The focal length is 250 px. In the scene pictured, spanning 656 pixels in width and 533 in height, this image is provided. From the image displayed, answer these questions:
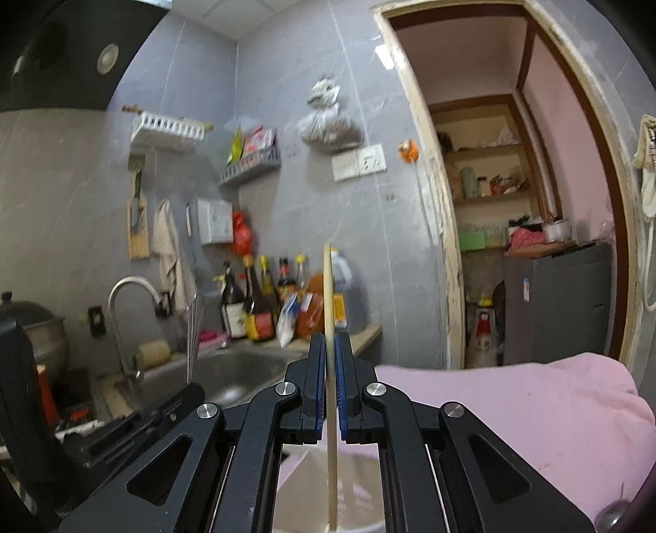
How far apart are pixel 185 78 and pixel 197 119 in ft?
0.783

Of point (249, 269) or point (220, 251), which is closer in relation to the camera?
point (249, 269)

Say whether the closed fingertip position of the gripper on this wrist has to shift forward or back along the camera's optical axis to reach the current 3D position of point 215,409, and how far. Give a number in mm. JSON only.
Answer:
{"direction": "back", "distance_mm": 65}

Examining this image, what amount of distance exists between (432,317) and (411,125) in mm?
574

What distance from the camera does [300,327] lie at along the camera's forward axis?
712 millimetres

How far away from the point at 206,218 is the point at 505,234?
1863 mm

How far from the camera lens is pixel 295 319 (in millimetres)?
724

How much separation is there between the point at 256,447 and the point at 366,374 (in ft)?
0.166

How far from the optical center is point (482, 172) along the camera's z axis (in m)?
1.588

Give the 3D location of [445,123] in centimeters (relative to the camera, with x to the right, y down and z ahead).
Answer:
(100.3, -125.5, 165.4)

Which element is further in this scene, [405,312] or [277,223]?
[277,223]

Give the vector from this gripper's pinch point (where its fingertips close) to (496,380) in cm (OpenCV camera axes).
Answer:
(26.7, 13.1, 17.4)

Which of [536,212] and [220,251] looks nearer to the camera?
[220,251]

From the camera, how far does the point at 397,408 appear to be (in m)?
0.069

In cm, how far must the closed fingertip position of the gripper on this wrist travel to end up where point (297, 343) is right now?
59.6

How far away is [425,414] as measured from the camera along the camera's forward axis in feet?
0.227

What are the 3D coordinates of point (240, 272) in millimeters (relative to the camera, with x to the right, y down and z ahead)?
(-315, -4, 895)

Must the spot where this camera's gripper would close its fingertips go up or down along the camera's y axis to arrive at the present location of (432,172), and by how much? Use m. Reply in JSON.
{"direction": "up", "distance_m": 0.322}

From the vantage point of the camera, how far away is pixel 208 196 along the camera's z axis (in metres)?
0.856

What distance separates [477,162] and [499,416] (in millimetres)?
1996

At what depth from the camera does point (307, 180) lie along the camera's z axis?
820 mm

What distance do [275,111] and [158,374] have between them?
1.008 m

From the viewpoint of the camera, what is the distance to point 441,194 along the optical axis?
62.6cm

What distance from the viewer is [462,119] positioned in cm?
157.3

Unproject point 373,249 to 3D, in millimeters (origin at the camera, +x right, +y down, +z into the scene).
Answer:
(143, -72, 739)
